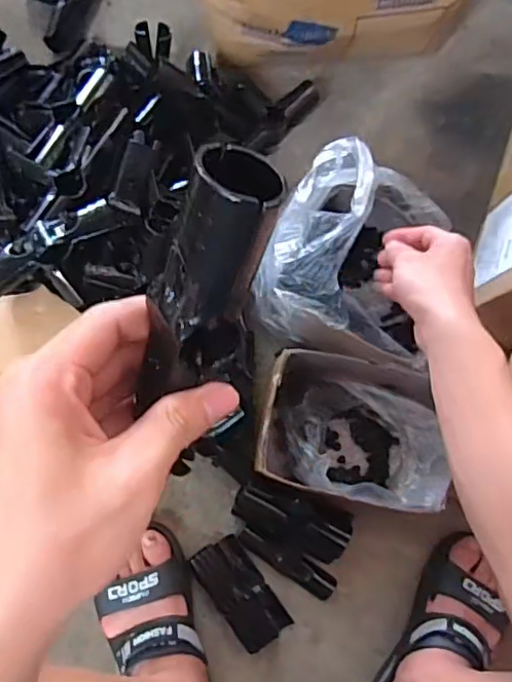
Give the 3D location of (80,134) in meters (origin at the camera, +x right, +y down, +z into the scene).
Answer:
(-0.179, -0.202, 0.637)

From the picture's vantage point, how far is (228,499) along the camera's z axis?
704 millimetres

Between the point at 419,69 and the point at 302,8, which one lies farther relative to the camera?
the point at 419,69

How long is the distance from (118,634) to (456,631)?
37.0 centimetres

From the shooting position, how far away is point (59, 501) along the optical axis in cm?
19.7

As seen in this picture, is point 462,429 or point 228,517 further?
point 228,517

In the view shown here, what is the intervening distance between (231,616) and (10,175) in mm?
524

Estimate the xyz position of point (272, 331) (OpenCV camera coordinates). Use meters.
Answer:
(0.018, -0.005, 0.714)

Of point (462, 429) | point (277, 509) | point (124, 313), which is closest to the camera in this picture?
point (124, 313)

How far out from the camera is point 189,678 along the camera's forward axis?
0.56m

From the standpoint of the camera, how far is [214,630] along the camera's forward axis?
671mm

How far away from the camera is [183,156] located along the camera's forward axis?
71.0 cm

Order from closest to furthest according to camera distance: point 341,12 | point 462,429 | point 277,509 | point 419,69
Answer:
point 462,429 < point 277,509 < point 341,12 < point 419,69

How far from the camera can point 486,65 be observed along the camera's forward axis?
34.80 inches

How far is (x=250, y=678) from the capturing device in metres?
0.66

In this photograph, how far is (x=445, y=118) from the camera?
2.749ft

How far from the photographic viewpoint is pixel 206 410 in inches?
9.73

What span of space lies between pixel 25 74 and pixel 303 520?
60.0 cm

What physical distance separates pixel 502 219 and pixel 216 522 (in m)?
0.46

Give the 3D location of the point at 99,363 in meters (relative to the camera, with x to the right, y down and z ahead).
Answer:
(-0.062, 0.010, 0.235)

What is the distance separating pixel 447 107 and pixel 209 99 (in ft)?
1.04

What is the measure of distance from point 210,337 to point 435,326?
0.27 m

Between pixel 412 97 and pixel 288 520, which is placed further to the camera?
pixel 412 97
